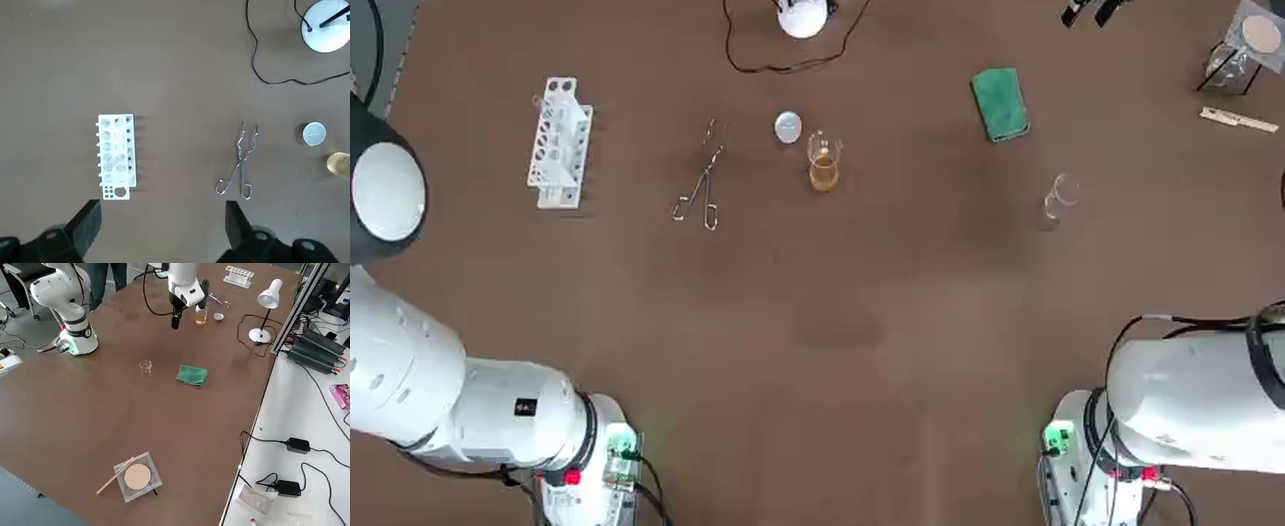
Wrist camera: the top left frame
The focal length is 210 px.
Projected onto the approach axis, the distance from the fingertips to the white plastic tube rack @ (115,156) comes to 38.5 cm.
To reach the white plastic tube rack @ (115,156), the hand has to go left.
